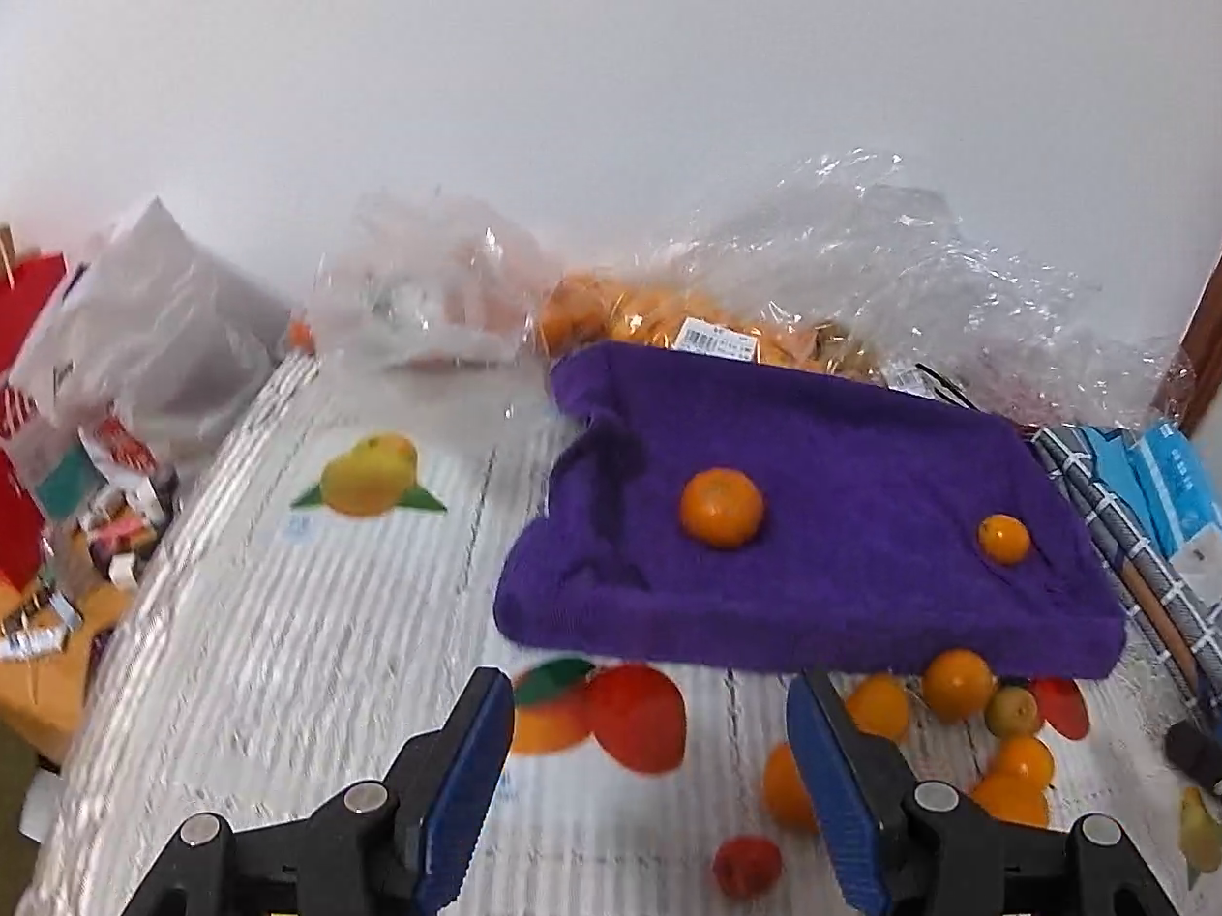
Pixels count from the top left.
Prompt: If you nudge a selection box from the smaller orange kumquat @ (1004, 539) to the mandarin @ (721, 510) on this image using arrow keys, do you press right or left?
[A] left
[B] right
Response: A

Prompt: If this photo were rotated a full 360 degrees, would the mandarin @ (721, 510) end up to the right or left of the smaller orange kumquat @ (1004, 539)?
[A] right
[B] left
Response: B

